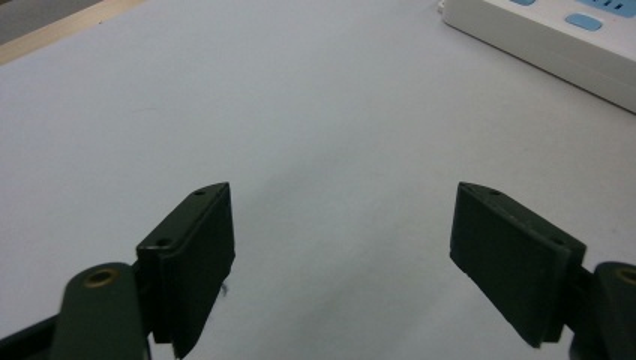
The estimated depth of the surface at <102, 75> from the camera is 280 mm.
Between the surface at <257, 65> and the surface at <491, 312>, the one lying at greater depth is the surface at <257, 65>.
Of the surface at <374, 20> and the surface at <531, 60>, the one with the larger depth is the surface at <374, 20>.
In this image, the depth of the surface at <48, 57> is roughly 306 mm.
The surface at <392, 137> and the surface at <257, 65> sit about 131 mm from each other.
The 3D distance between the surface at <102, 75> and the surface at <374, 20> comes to 241 mm.
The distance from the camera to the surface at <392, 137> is 206 mm.
